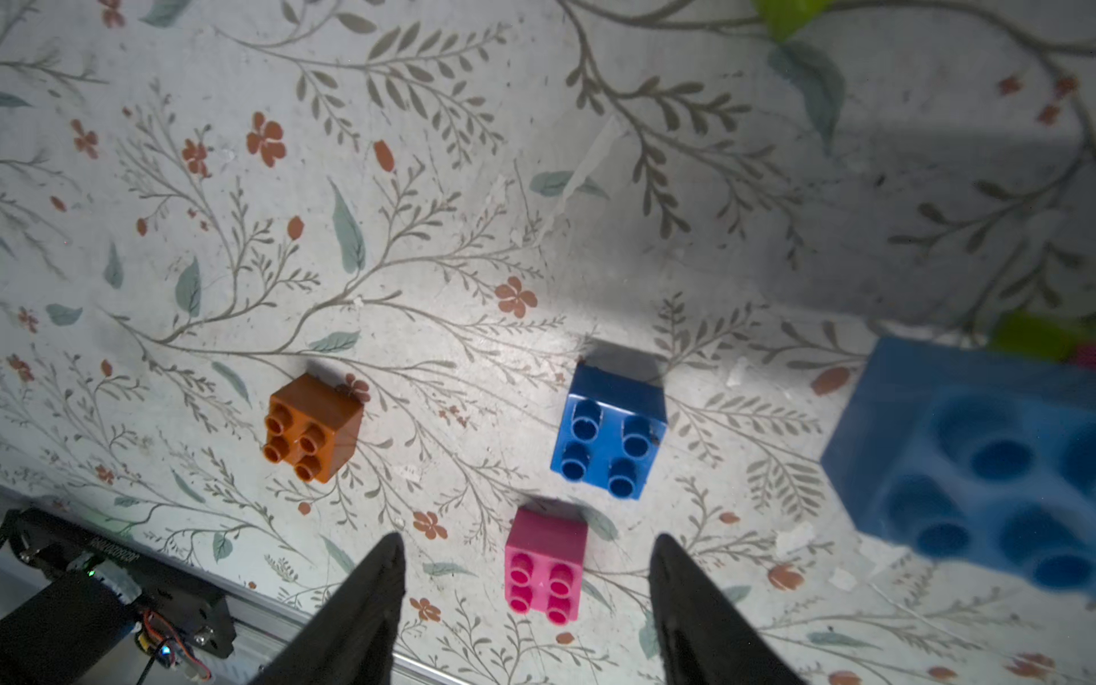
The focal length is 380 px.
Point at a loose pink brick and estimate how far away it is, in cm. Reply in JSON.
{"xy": [546, 563], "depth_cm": 15.1}
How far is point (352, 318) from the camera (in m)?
0.157
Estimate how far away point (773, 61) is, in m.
0.095
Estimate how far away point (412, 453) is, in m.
0.176
